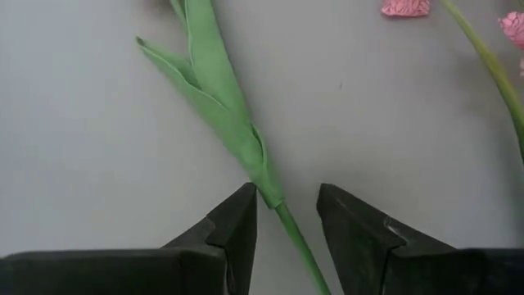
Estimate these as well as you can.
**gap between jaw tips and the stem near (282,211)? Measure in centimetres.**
0.7 centimetres

